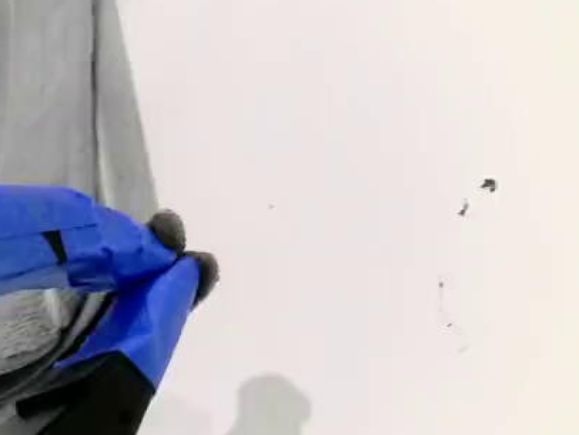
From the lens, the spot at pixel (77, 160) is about 24 cm away.
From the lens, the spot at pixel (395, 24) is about 20 cm away.
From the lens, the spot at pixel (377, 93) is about 19 cm away.
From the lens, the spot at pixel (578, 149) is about 16 cm away.
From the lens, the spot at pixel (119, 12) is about 28 cm away.
